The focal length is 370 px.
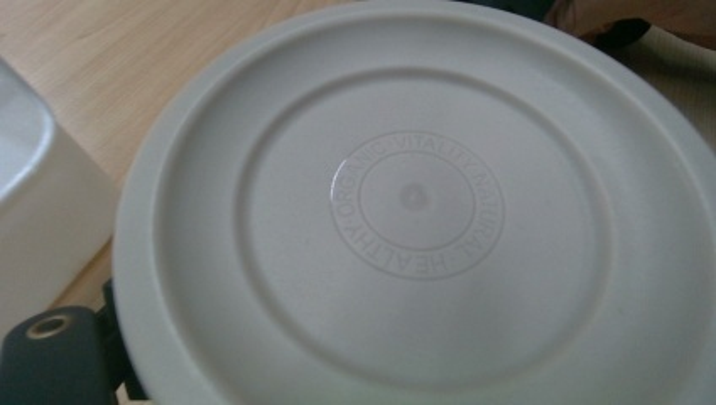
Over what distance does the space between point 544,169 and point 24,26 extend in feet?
0.997

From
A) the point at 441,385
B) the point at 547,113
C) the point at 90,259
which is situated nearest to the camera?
the point at 441,385

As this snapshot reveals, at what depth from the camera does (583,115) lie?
0.324 feet

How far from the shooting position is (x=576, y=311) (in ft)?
0.260

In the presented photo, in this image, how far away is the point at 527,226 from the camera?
0.089 m

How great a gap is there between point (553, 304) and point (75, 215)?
0.145 meters

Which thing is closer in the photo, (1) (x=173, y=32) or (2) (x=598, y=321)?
(2) (x=598, y=321)

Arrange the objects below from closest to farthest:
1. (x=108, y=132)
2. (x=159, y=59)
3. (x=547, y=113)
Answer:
(x=547, y=113), (x=108, y=132), (x=159, y=59)

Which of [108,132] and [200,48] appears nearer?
[108,132]

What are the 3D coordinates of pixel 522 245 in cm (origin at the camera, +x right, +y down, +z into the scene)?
(4.0, 1.0, 8.7)

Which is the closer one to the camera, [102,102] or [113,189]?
[113,189]

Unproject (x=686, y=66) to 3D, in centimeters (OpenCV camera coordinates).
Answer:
(16.2, -6.6, 17.8)

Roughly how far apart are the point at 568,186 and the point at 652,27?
0.168m

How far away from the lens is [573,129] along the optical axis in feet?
0.322

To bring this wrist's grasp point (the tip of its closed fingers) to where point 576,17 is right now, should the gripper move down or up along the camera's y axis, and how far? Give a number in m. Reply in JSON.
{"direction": "up", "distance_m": 0.080}

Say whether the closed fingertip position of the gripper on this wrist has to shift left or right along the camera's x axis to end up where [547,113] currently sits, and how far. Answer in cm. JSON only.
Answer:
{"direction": "right", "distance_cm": 4.3}

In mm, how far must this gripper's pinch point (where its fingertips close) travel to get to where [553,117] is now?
55

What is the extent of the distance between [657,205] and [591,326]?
1.34 inches

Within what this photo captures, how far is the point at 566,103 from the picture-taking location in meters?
0.102

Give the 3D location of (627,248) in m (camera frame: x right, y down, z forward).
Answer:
(0.063, 0.011, 0.084)

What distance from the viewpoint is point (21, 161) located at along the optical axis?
0.168 metres

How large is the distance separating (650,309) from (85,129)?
230 mm

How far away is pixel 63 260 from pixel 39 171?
0.036 metres

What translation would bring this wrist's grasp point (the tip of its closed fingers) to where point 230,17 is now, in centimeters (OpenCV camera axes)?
(-8.7, -11.9, 10.8)

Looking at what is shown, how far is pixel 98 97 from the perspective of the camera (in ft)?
0.629

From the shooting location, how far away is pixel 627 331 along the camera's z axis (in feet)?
0.244

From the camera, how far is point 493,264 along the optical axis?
0.278 feet
